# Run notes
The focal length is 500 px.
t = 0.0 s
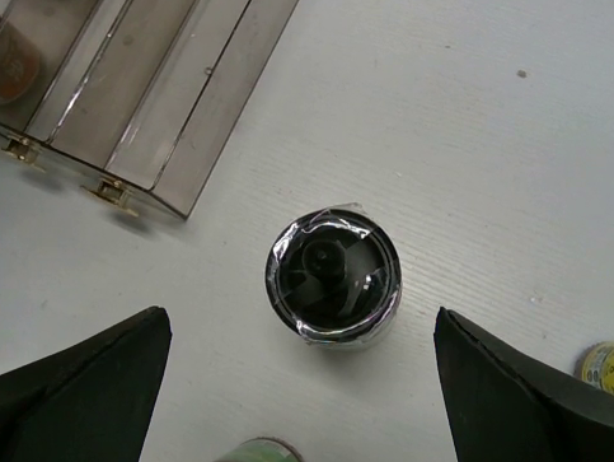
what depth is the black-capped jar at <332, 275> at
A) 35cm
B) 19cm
B) 19cm
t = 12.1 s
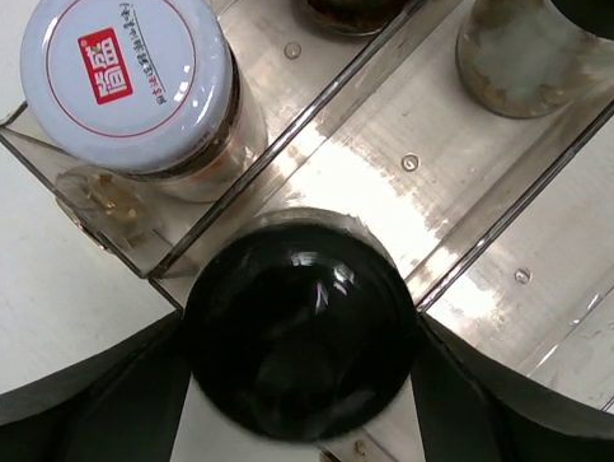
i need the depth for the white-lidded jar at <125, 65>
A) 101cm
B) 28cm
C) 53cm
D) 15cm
D) 15cm
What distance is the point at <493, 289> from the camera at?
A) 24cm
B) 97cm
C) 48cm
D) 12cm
A) 24cm
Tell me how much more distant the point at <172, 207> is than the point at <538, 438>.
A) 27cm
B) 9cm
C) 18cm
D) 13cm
C) 18cm
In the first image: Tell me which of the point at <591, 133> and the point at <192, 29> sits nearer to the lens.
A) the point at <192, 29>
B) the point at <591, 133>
B) the point at <591, 133>
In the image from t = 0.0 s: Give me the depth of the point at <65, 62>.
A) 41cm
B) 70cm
A) 41cm
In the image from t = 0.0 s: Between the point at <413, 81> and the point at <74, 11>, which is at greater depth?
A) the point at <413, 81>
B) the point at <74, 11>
B) the point at <74, 11>
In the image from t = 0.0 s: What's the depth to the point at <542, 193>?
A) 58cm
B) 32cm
B) 32cm
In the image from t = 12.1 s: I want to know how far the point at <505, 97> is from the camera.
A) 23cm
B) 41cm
A) 23cm
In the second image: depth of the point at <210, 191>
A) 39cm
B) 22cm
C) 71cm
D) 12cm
B) 22cm
